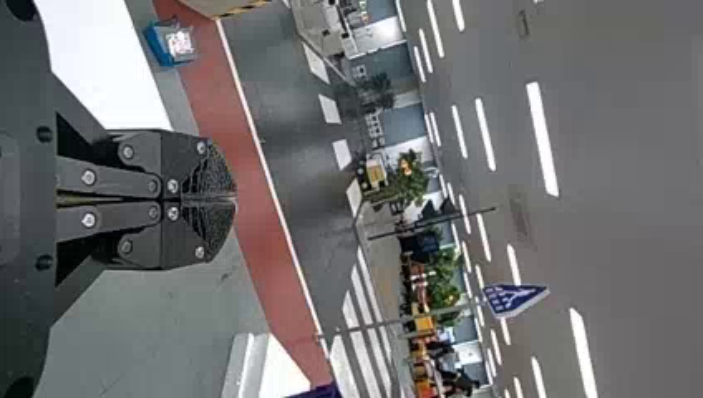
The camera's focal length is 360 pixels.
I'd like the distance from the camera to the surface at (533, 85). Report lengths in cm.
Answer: 382.3 centimeters.
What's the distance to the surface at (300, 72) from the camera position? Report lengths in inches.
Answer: 228.5 inches.
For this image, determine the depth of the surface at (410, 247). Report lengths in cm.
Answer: 1409.4 centimeters.
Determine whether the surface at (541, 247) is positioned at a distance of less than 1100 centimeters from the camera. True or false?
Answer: True.
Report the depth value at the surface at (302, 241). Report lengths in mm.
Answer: 3695 millimeters.
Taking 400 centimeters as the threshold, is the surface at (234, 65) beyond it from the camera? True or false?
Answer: False.
